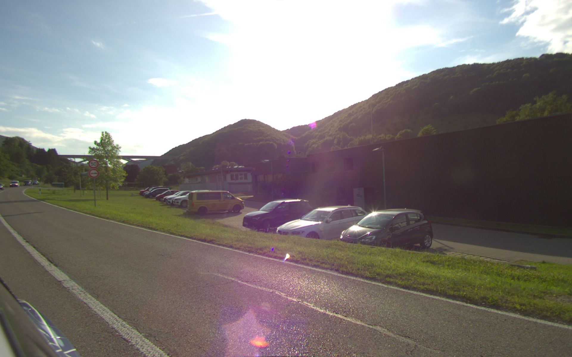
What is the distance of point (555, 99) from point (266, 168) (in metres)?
45.9

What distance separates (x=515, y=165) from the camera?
16724 millimetres

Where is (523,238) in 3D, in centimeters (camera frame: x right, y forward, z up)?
(1042, 1280, -257)

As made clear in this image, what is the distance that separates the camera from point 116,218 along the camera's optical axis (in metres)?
12.8

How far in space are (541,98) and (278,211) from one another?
5548 centimetres

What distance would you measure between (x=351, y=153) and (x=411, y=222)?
1692cm

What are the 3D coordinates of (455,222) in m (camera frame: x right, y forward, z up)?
(10.17, 17.37, -2.56)

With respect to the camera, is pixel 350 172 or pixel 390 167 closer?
pixel 390 167

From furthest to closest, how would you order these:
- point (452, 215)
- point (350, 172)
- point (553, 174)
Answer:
point (350, 172), point (452, 215), point (553, 174)

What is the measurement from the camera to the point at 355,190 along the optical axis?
85.2ft

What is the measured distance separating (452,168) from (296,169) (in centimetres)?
1970

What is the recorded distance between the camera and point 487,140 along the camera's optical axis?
17848 millimetres

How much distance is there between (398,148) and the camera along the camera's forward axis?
23.1 meters

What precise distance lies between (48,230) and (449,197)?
21447 mm

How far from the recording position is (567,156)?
585 inches

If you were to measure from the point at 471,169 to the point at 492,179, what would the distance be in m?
1.32

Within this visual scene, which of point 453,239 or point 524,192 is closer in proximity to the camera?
point 453,239

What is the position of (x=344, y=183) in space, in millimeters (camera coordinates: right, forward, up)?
(6021, 28412, -549)

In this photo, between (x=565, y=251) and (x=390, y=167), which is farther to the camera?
(x=390, y=167)

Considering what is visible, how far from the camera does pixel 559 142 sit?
49.6 ft

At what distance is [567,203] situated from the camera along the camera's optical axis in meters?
14.9

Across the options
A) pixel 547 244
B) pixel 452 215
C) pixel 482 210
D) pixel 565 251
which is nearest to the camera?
pixel 565 251

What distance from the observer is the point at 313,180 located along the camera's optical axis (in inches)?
1284
